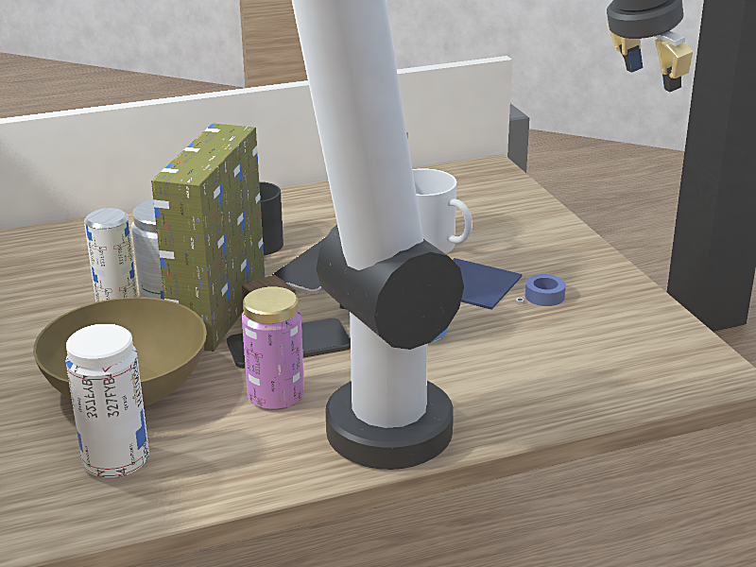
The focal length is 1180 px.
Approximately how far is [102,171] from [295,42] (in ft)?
6.67

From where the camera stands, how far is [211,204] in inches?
53.32

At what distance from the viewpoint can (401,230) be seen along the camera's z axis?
1113mm

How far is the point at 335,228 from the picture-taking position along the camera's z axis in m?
1.19

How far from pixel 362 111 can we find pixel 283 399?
394 millimetres

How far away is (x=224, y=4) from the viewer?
13.153 feet

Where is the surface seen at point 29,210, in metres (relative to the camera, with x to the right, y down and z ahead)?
(-0.508, -0.107, 1.726)

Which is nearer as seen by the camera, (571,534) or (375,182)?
(375,182)

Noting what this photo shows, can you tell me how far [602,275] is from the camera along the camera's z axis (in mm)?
1581

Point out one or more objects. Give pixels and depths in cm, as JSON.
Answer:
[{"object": "can", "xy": [111, 254], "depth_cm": 143.9}]

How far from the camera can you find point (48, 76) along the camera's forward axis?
4.25m

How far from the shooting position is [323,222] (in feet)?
5.67

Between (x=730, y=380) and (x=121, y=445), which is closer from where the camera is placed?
(x=121, y=445)

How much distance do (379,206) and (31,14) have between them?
142.66 inches

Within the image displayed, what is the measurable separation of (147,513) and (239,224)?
421 millimetres

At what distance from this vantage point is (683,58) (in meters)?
1.19

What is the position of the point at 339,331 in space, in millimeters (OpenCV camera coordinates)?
(-47, 58, 1444)

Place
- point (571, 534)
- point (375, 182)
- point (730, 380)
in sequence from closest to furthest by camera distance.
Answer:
point (375, 182) → point (730, 380) → point (571, 534)
